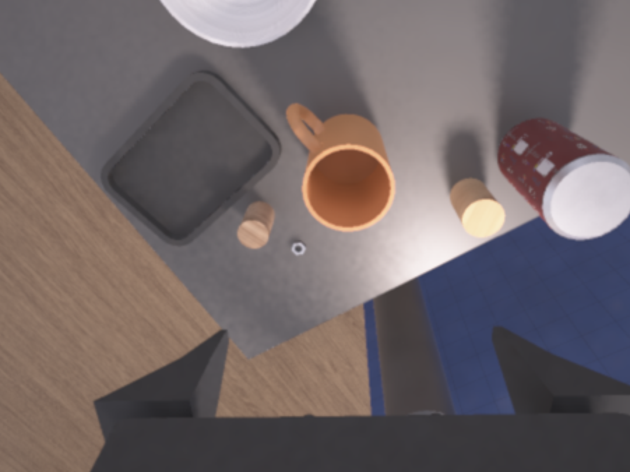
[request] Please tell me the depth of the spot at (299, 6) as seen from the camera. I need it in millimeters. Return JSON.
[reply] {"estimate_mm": 382}
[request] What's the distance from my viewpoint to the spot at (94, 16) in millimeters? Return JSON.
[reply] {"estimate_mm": 415}
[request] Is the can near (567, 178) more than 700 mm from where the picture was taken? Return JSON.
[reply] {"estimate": false}
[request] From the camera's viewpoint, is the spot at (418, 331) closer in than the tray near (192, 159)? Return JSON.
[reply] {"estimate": false}
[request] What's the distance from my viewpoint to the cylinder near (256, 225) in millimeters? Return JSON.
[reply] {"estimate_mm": 445}
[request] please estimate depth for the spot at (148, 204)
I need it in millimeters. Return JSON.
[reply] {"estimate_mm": 489}
